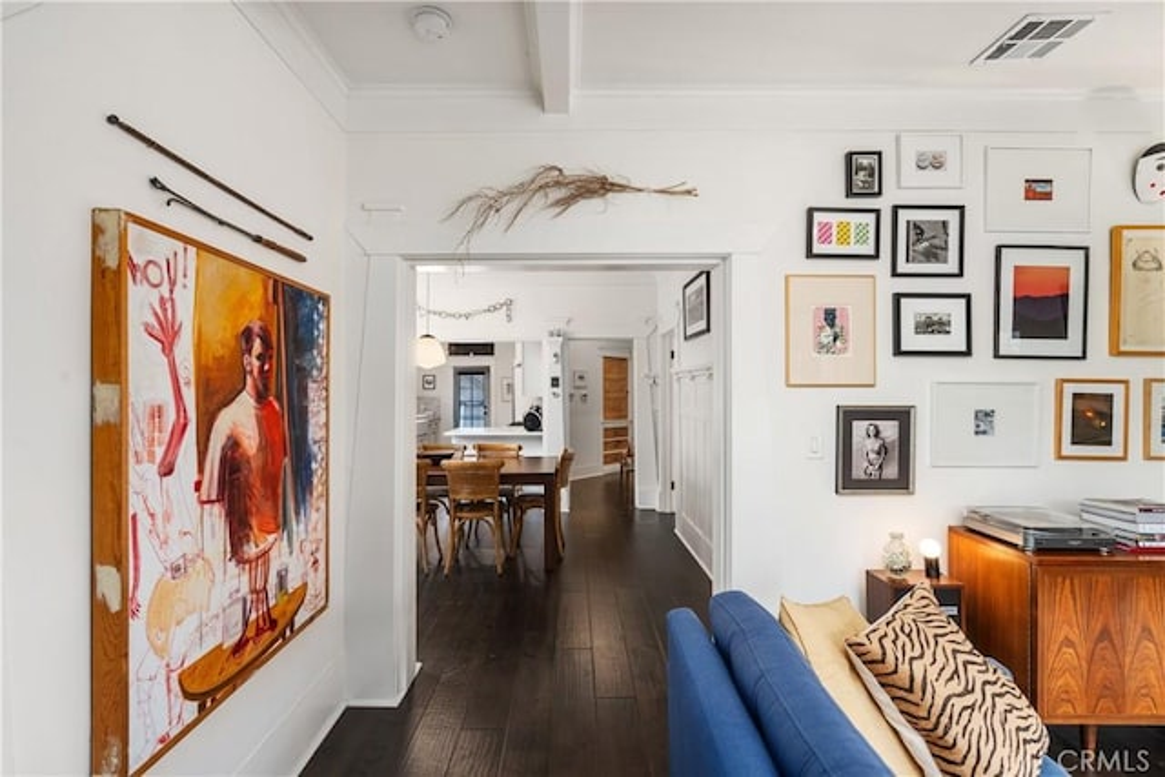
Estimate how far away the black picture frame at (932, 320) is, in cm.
247.3
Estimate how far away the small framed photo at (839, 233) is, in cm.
247.5
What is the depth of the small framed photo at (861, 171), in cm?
247.1
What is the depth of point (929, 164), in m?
2.479
